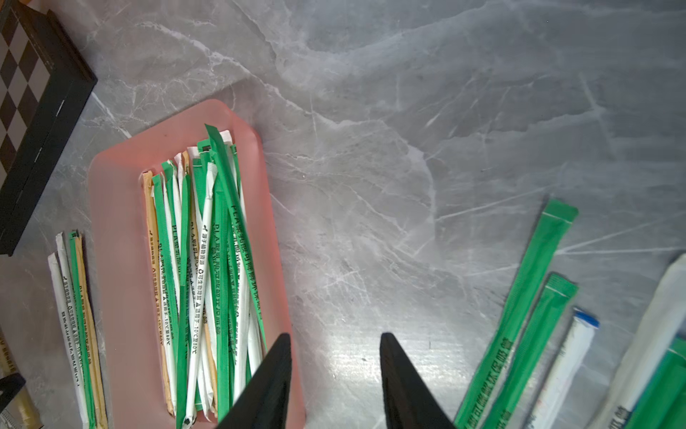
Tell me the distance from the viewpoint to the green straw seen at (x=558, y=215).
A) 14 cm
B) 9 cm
A

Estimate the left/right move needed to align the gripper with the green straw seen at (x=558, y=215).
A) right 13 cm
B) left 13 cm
A

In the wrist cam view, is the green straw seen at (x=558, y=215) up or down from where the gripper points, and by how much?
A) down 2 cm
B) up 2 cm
B

